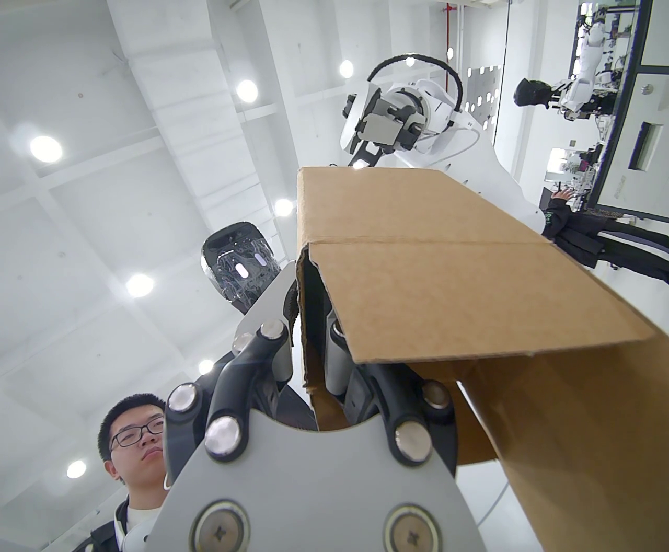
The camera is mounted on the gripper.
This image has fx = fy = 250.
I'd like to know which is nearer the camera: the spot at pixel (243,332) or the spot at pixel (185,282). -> The spot at pixel (243,332)
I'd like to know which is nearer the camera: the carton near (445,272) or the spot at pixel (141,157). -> The carton near (445,272)
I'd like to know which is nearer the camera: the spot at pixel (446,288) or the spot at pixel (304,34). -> The spot at pixel (446,288)
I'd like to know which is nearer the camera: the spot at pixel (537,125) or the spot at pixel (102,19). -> The spot at pixel (102,19)
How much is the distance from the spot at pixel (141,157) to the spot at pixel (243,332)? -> Approximately 3.5 m
